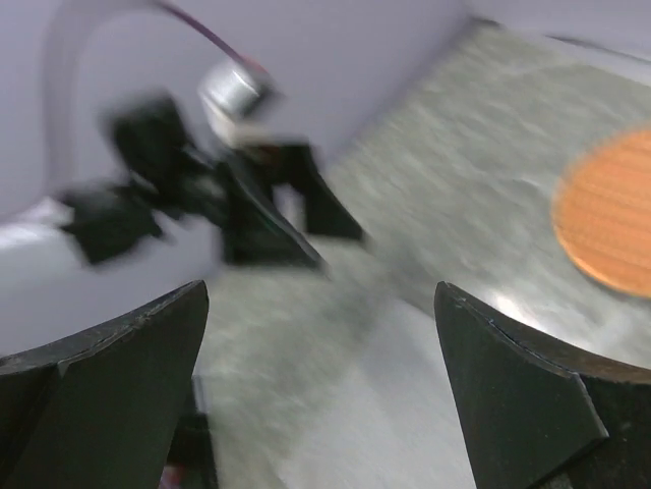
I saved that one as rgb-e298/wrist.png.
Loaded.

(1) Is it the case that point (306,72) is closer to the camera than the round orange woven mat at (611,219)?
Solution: Nope
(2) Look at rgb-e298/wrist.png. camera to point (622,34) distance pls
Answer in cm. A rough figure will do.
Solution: 42 cm
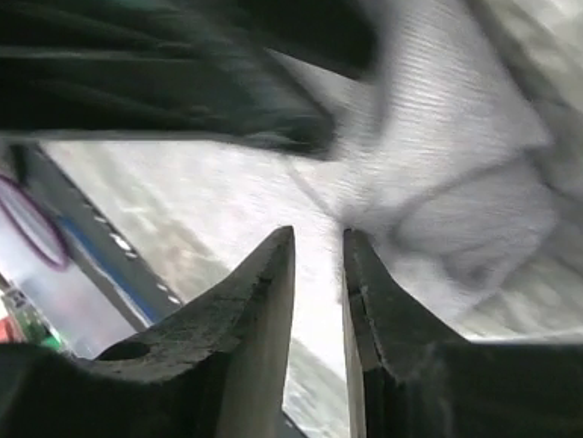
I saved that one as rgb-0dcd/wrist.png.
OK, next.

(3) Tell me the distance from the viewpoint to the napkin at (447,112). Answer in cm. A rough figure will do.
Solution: 13 cm
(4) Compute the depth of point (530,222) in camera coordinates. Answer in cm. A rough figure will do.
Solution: 14 cm
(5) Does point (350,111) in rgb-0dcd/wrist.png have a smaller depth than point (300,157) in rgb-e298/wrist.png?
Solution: Yep
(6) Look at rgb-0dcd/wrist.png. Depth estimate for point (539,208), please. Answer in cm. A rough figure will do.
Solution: 13 cm
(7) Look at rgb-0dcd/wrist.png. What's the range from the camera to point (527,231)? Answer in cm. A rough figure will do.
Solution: 14 cm
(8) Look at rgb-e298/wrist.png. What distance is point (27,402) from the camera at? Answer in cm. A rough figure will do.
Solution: 6 cm
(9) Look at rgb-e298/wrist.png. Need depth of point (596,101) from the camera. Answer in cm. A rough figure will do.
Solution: 44 cm
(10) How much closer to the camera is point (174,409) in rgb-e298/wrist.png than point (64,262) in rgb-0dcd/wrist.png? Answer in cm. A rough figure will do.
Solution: 38 cm
